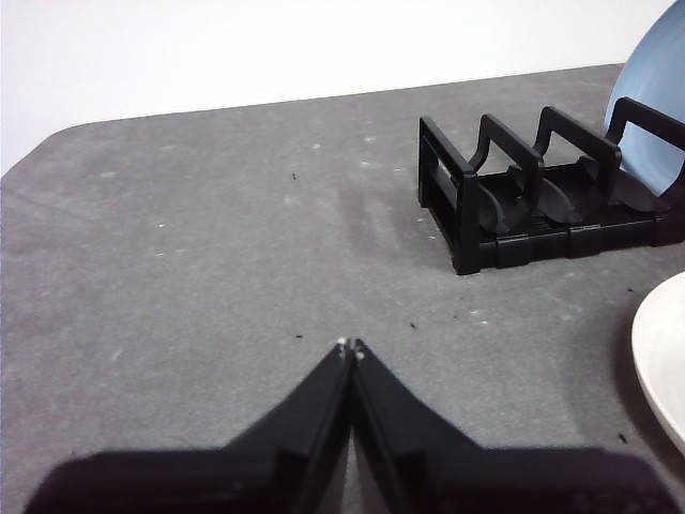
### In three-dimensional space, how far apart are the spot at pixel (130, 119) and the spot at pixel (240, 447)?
737mm.

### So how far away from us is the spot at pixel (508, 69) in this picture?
749mm.

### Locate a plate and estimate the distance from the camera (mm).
(657, 354), 252mm

